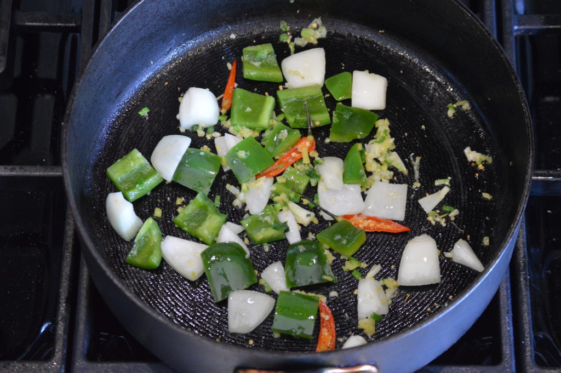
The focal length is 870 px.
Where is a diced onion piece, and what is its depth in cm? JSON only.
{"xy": [419, 262], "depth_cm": 47.1}
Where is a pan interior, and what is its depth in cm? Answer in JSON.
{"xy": [383, 249], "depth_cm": 48.2}
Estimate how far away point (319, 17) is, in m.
0.547
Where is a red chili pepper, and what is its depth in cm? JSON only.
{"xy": [375, 224], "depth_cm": 48.4}
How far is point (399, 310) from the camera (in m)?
0.467
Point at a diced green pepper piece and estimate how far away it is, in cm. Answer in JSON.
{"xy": [133, 176], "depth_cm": 48.7}
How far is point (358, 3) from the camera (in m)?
0.539
